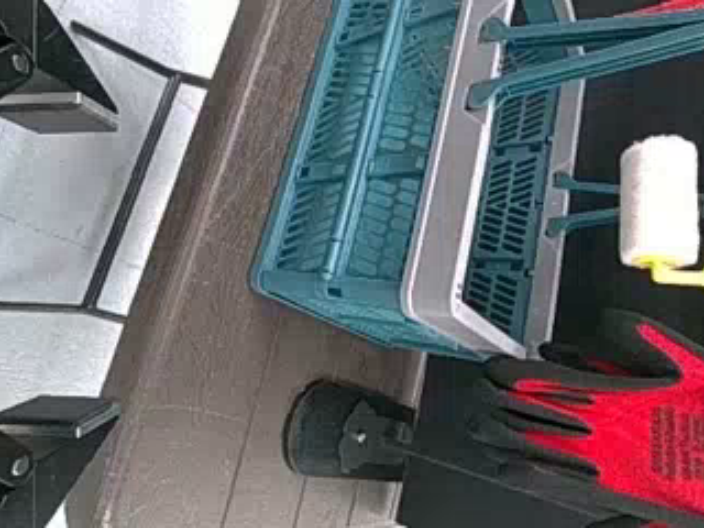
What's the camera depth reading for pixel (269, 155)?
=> Approx. 335 mm.
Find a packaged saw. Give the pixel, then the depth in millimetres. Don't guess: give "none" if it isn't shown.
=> none
